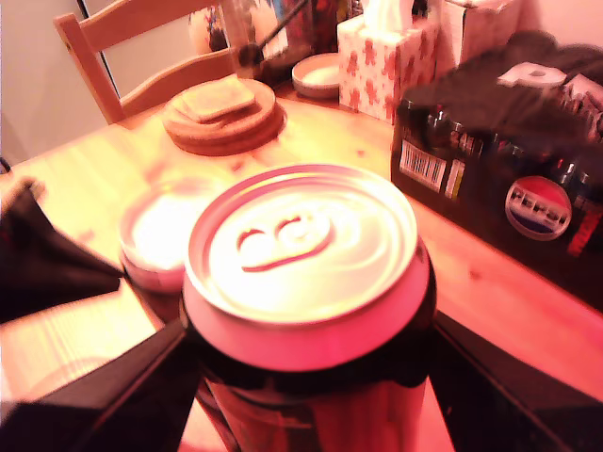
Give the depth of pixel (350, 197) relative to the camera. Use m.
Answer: The depth is 0.110 m.
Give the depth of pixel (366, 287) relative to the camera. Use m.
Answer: The depth is 0.089 m.
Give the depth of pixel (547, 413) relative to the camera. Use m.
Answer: The depth is 0.073 m.
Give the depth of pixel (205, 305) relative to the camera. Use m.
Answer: The depth is 0.095 m.
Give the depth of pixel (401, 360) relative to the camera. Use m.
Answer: The depth is 0.092 m.
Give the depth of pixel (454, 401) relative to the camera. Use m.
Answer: The depth is 0.106 m.
